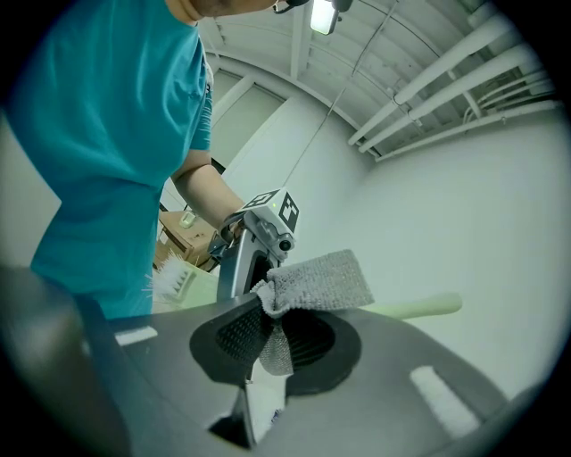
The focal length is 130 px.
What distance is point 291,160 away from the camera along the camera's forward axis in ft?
5.44

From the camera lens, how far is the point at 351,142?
1.54 metres

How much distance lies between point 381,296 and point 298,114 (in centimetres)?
218.3

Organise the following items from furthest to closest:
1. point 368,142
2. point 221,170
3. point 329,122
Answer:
point 221,170 → point 329,122 → point 368,142

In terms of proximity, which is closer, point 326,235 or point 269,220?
point 269,220

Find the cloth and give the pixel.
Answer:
(322, 280)

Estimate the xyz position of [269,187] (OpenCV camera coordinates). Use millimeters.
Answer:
(-167, -498, 1708)

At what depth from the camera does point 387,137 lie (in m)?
1.33

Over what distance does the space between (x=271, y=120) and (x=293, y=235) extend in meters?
2.00

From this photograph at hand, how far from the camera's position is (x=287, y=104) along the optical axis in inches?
60.54

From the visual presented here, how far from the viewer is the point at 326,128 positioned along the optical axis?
1588 millimetres

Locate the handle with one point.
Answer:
(418, 308)

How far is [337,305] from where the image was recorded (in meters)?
0.06

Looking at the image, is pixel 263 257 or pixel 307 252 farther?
pixel 307 252

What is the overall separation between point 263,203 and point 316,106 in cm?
222.9

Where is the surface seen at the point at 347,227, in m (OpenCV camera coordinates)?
(0.654, 0.009, 1.287)

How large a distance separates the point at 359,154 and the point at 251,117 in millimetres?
1705

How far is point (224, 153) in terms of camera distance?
5.923 ft

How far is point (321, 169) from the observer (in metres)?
1.66

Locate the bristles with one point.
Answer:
(169, 280)
